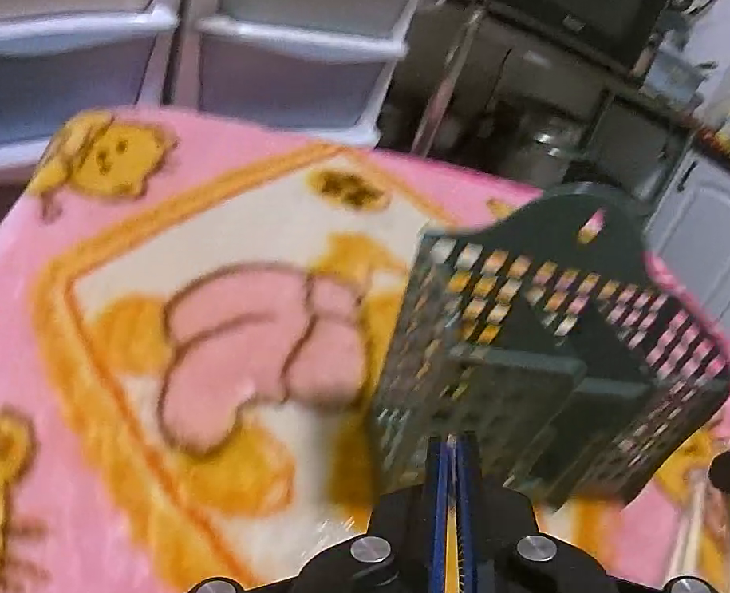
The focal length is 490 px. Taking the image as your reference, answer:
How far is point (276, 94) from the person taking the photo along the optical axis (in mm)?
678

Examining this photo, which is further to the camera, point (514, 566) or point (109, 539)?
point (109, 539)

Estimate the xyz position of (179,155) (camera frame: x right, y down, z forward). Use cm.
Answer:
(-20.1, -15.1, 48.7)

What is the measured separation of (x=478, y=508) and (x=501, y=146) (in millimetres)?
1107

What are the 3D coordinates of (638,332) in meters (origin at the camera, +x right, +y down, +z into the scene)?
(0.171, 0.021, 0.275)

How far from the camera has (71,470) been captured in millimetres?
204

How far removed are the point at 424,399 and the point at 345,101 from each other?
66.9cm

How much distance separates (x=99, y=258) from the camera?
330 millimetres

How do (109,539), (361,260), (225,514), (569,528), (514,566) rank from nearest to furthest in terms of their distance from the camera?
1. (514,566)
2. (109,539)
3. (225,514)
4. (569,528)
5. (361,260)

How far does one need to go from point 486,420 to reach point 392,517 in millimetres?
125

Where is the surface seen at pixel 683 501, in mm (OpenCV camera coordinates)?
(227, 147, 278)

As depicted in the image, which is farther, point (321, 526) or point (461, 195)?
point (461, 195)

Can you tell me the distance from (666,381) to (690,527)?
0.149 m

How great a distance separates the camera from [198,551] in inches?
7.61

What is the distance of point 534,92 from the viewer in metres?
1.416

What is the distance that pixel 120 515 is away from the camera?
0.195 metres

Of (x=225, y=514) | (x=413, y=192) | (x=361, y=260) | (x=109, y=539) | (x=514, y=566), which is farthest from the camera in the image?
(x=413, y=192)

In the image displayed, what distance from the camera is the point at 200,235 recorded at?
1.260 ft

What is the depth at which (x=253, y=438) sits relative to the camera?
251mm

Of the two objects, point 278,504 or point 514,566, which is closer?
point 514,566

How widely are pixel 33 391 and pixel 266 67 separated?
0.551 m

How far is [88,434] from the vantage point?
0.222m

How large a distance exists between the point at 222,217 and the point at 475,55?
1072 mm
